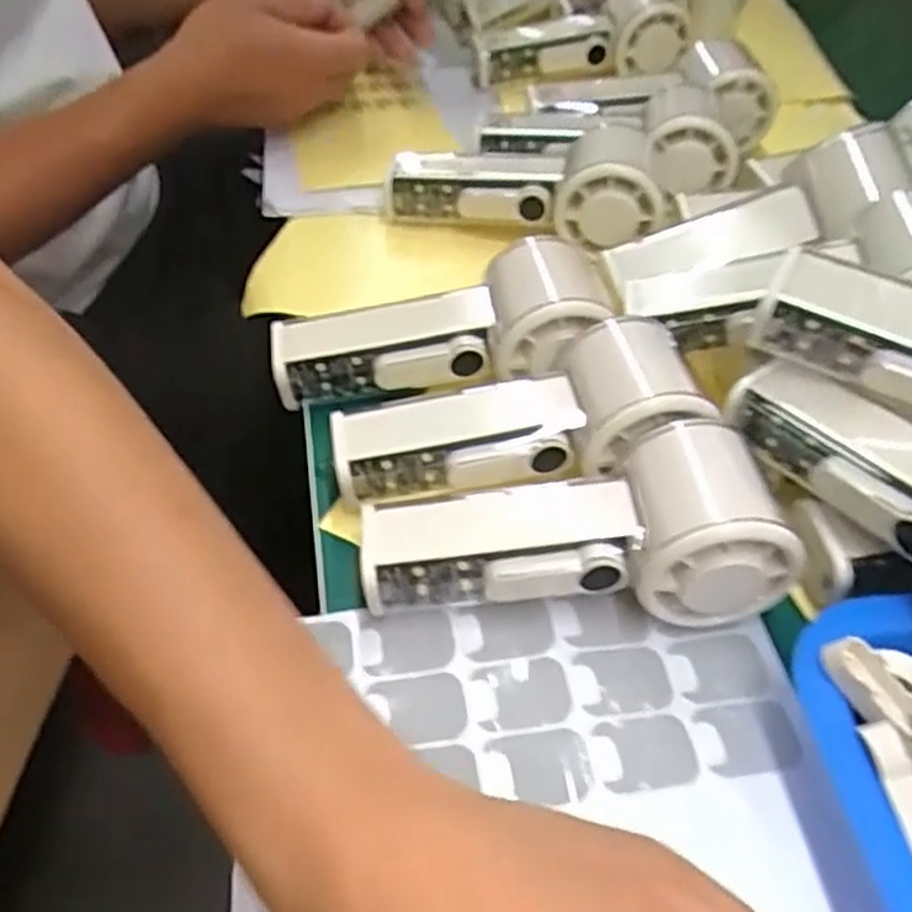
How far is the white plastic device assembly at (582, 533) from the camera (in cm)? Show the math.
Endpoints: (370, 612), (773, 501)
Actual size ≈ 15.4 cm
Apparent size = √((773 − 370)² + (612 − 501)²) = 418 px
Focal length ≈ 840 px
Distance = focal length × actual size / apparent size = 840 × 15.4 / 418 = 30.9 cm
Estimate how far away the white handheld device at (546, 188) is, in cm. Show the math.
Endpoints: (391, 216), (657, 179)
Actual size ≈ 14.9 cm
Apparent size = √((657 − 391)² + (216 − 179)²) = 269 px
Distance = focal length × actual size / apparent size = 840 × 14.9 / 269 = 46.5 cm
